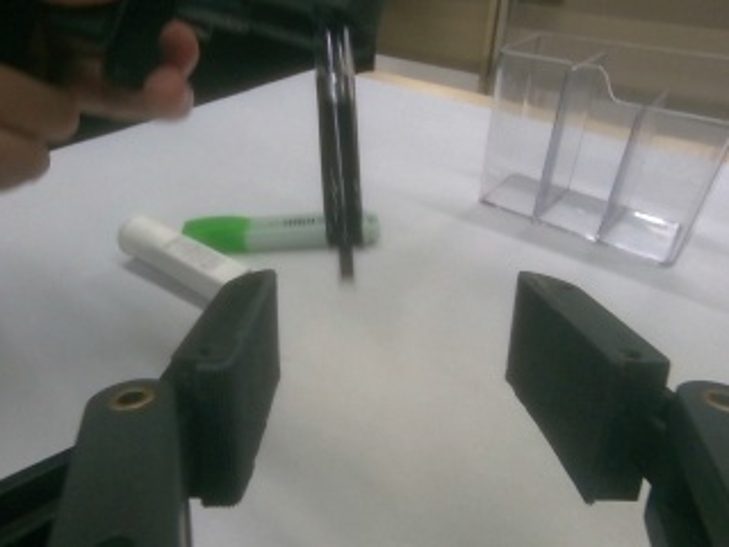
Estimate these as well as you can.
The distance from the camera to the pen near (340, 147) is 15.1 cm.
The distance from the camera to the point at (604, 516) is 17.5 cm.
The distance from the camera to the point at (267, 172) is 39.1 cm.
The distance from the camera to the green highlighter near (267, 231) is 30.1 cm.
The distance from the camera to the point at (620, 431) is 7.0 cm.
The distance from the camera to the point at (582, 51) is 31.4 cm.
